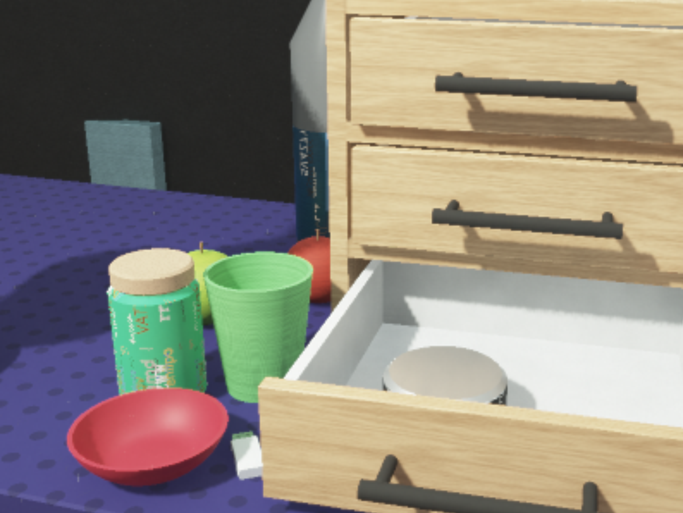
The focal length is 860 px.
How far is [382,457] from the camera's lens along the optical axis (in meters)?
0.485

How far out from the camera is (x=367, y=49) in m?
0.604

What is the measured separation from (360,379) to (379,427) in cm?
16.8

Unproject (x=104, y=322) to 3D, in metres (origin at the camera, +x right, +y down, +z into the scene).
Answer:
(-0.211, 0.059, 0.793)

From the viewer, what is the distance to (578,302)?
26.84 inches

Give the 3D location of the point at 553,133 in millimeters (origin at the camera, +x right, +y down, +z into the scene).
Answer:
(147, -85, 586)

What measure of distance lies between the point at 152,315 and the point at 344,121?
0.196 meters

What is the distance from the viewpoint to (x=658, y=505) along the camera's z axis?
0.446 metres

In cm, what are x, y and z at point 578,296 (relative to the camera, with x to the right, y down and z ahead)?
(19.1, 3.3, 68.0)

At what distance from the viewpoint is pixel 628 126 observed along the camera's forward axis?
1.867 ft

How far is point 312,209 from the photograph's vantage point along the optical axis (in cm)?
84.3

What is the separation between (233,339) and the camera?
632mm

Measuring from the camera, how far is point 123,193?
1176 mm

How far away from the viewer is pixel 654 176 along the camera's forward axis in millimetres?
575

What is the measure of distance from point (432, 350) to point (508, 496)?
0.158 metres
